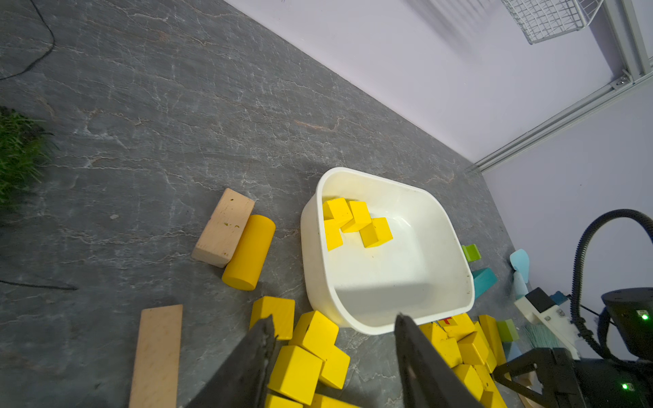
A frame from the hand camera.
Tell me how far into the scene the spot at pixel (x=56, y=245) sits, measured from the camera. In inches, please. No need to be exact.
6 inches, roughly.
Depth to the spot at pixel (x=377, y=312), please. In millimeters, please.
It's about 289 millimeters away.
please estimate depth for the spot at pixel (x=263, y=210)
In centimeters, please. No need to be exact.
The depth is 26 centimeters.
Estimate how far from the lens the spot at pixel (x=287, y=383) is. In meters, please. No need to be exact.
Estimated at 0.18 meters.
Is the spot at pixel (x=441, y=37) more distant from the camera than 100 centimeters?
No.
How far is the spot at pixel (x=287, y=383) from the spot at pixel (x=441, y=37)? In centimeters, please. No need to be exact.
That's roughly 62 centimeters.
